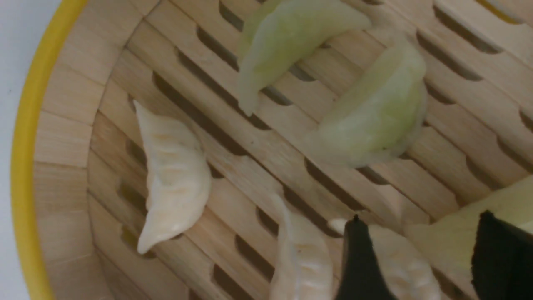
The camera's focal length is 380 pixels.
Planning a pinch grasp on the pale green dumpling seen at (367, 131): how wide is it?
3.1cm.
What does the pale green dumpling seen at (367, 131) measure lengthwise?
4.9cm.
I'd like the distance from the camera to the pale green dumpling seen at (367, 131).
14.4cm.
